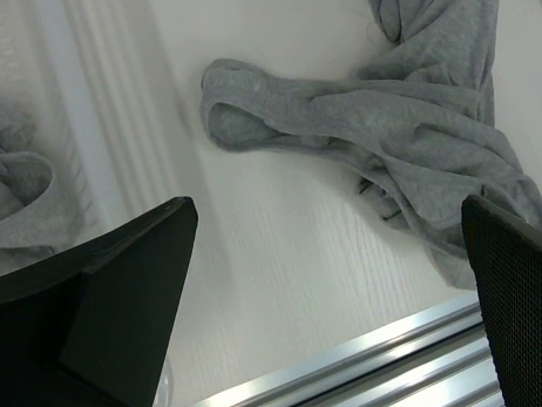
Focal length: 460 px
Q1. With the camera held level facing south, which way from centre lies the white basket at (6, 39), west or east?
[A] west
[B] east
A1. B

Q2. If the white basket at (6, 39) were slid straight up to the top edge of the photo, would it still be in the right half?
[A] no
[B] yes
A2. A

Q3. If the grey knit garment at (411, 123) swapped spots with whatever lies at the centre of the frame, would the centre item head left or right?
[A] right
[B] left
A3. A

